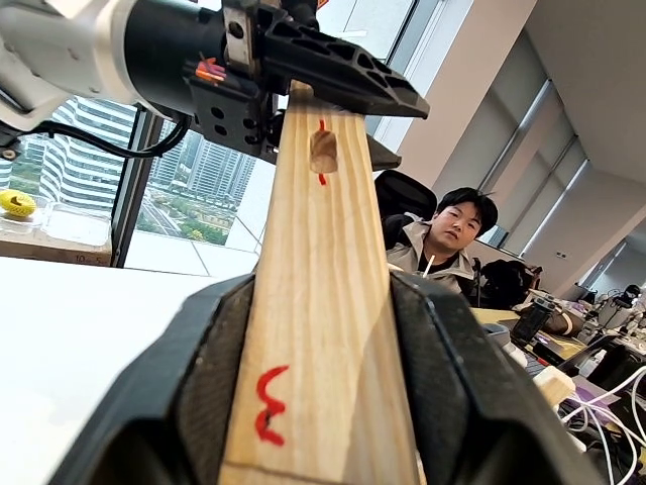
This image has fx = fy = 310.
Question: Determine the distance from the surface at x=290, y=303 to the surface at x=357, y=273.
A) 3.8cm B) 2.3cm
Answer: B

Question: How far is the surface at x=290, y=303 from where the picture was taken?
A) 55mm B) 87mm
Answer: B

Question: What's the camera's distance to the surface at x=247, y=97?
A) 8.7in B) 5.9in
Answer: B

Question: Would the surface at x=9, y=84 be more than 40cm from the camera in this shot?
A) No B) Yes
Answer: A

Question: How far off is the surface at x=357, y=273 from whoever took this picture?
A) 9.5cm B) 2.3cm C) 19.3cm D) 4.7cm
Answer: A

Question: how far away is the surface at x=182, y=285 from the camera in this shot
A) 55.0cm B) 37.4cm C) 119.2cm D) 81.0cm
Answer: A

